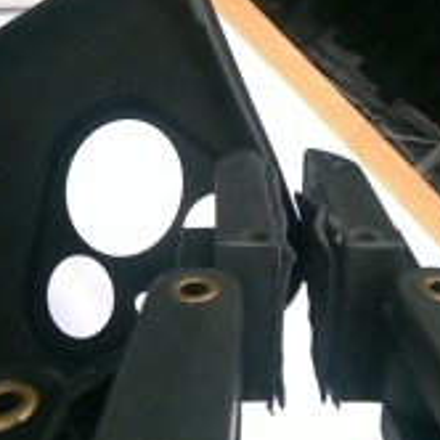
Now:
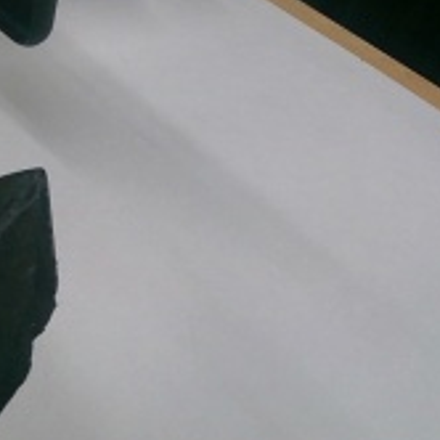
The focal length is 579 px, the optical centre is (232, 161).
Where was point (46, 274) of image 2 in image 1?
on the gripper
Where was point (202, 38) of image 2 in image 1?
hidden
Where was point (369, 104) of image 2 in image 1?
hidden
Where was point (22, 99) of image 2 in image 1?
out of view
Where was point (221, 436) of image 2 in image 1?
out of view
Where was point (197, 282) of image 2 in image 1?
out of view
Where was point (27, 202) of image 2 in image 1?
on the gripper
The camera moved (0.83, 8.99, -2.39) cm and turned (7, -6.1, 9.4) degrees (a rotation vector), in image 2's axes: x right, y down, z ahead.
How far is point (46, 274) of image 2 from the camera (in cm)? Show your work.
Same point in image 1: it moves with the camera, so can't triangulate
Depth ≈ 9.1 cm
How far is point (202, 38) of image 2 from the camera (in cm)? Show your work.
Same point in image 1: hidden, so can't triangulate
Depth ≈ 41.1 cm
